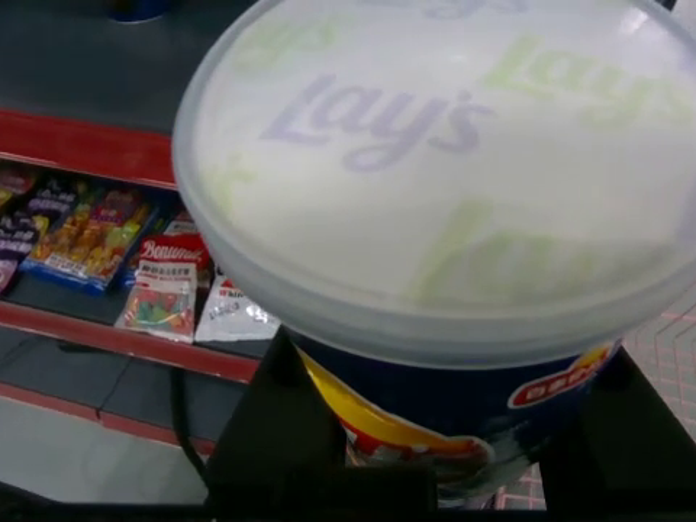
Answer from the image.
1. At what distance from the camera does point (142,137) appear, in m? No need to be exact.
About 0.36 meters.
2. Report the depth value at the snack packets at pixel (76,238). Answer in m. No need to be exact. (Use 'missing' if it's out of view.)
Around 0.83 meters.
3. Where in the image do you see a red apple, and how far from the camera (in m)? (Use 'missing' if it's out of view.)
missing
